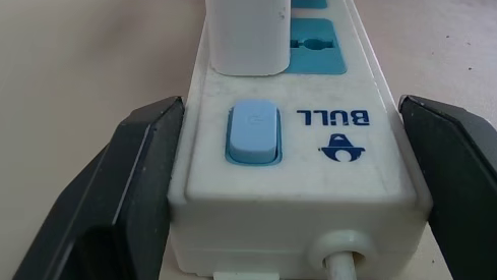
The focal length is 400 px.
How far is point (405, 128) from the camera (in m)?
0.10
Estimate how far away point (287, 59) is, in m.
0.11
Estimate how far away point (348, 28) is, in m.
0.14
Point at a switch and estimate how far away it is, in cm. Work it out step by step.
Location: (253, 136)
Opposite edges: (229, 131), (280, 131)
Span in pixels = 280 − 229 = 51 px
Real span ≈ 1.2 cm
Depth = focal length × real span ÷ span in pixels = 400 × 1.2 ÷ 51 = 9.4 cm
